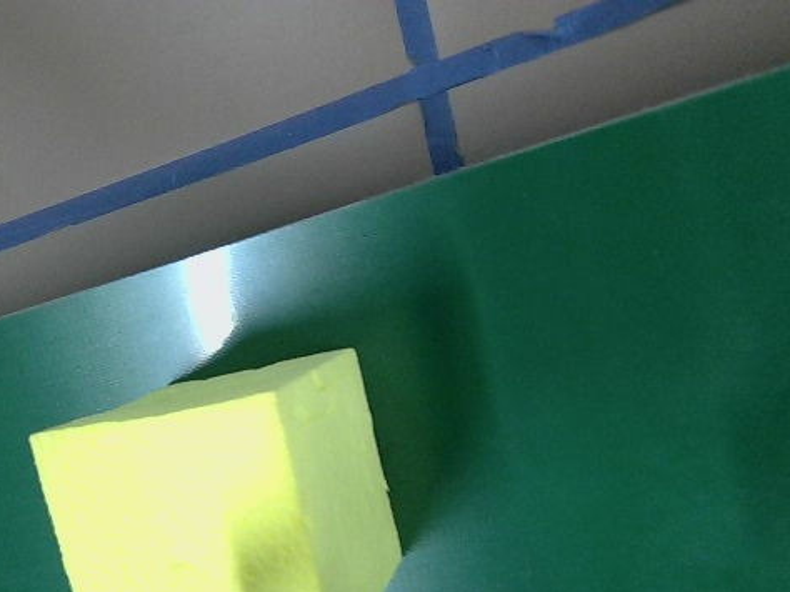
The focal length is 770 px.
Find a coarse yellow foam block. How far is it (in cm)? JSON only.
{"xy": [222, 521], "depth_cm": 15.4}
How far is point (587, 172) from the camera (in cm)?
18.0
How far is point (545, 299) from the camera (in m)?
0.188
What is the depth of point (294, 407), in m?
0.155
